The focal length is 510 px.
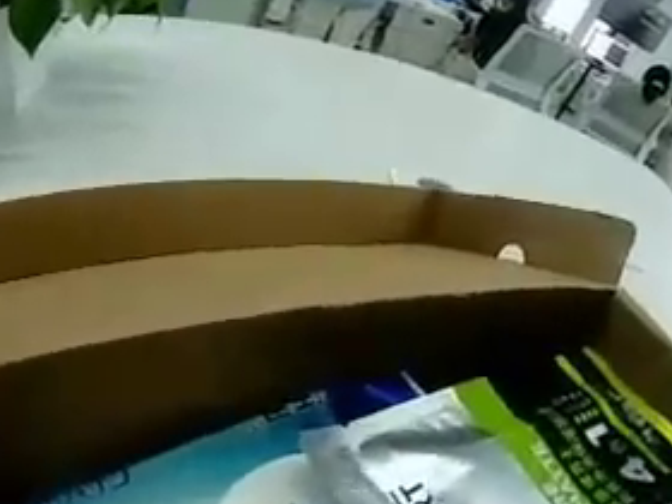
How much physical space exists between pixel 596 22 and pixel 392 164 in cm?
323.1

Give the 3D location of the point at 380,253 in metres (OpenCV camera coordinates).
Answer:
(0.025, 0.001, 0.286)

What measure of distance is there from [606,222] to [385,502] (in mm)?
187

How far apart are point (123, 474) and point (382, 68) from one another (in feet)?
2.69

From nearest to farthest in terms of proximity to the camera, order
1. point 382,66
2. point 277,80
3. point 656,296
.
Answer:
point 656,296, point 277,80, point 382,66

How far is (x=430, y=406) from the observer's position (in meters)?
0.16

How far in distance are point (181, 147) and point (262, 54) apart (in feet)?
1.27

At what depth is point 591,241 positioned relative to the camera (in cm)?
23.9

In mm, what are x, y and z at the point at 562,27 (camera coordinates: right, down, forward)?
(2030, -2462, 4518)

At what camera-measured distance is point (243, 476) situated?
0.456 feet

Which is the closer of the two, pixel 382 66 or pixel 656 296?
pixel 656 296

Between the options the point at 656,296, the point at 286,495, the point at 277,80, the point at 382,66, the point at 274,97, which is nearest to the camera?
the point at 286,495

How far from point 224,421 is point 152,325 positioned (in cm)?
4.5

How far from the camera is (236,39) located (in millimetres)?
782

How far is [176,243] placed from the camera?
0.27 meters

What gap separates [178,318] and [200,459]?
1.74 inches

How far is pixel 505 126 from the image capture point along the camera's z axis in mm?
776

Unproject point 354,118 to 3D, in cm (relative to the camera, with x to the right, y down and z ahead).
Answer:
(1.2, -15.3, 57.2)

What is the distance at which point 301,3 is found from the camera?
8.528 ft

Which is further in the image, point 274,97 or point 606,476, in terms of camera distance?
point 274,97

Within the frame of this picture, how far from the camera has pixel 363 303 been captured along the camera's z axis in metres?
0.15

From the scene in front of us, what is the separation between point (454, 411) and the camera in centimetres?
15.9

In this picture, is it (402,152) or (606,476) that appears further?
(402,152)
